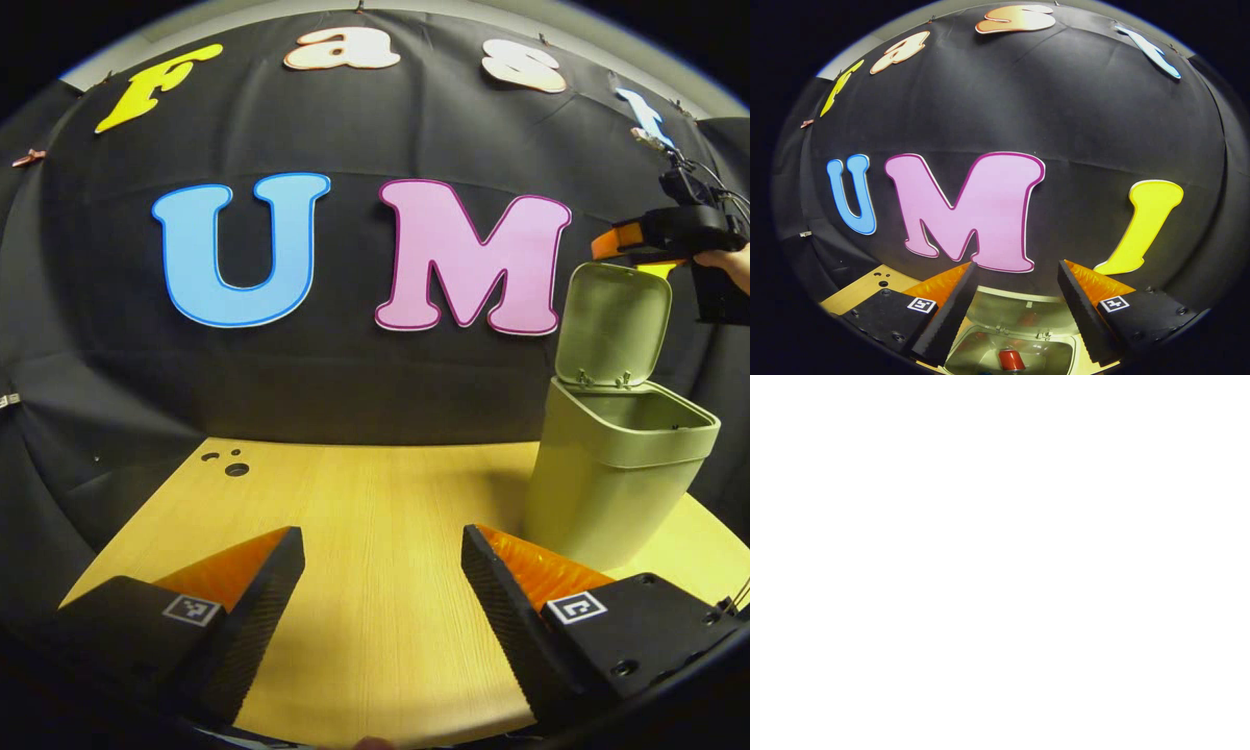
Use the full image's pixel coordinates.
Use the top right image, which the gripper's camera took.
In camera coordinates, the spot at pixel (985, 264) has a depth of 36.2 cm.
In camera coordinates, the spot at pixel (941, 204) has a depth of 33.1 cm.
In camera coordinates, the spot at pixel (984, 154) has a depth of 28.6 cm.
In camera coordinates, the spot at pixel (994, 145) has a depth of 28.0 cm.
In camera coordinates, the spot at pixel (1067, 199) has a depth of 27.7 cm.
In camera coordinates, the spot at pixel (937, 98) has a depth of 27.6 cm.
